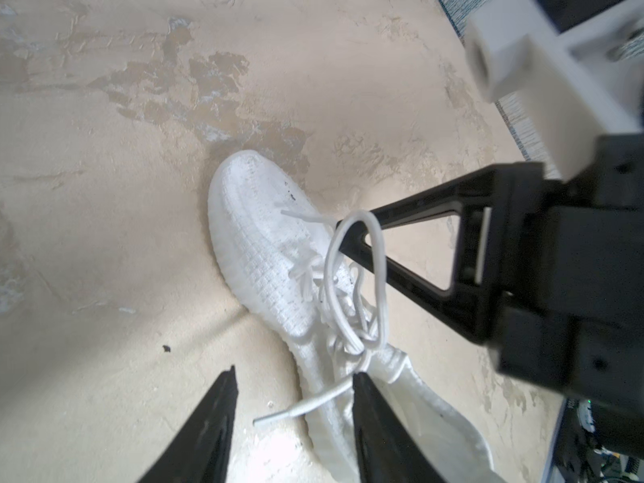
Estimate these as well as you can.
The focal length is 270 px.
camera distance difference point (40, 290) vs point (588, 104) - 32 millimetres
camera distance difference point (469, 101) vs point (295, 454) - 290 millimetres
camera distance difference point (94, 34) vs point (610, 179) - 101 millimetres
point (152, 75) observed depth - 196 millimetres
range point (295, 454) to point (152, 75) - 288 millimetres
